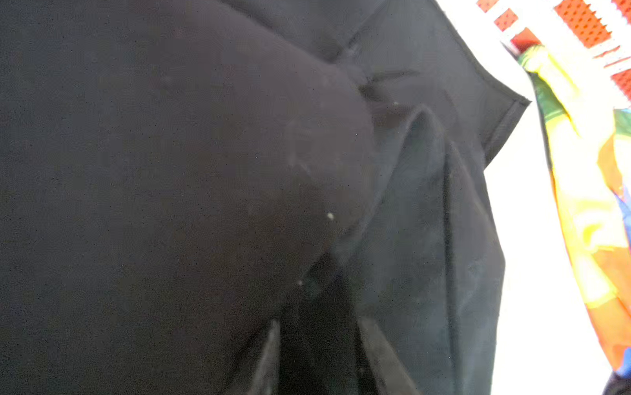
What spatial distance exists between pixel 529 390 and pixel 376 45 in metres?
0.255

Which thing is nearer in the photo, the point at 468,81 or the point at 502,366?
the point at 502,366

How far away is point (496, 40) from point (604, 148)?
5.44 inches

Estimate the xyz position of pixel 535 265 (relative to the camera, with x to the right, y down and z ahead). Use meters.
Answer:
(0.184, 0.053, 0.222)

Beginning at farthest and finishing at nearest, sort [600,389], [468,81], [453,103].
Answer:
1. [600,389]
2. [468,81]
3. [453,103]

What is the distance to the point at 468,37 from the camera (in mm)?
232

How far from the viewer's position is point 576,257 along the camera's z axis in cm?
23.7

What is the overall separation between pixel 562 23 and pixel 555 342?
0.975 ft

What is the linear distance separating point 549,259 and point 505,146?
100mm

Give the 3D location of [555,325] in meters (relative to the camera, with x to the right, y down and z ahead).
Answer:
(0.197, 0.098, 0.221)

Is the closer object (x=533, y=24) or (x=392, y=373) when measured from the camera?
(x=392, y=373)

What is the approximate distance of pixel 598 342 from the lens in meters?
0.243

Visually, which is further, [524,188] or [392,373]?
[524,188]

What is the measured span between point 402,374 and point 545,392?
0.224m

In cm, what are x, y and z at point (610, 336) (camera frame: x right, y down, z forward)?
(26.0, 11.4, 23.7)

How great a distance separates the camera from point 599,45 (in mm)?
276

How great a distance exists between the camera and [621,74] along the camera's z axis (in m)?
0.292

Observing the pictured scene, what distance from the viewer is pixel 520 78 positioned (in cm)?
25.5

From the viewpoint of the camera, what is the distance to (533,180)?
239 millimetres

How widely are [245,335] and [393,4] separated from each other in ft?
0.693

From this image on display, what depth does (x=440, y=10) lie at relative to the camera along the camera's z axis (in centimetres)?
21.0

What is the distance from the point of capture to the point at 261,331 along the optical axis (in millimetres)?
91

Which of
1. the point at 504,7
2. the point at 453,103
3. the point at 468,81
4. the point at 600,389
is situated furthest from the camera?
the point at 504,7
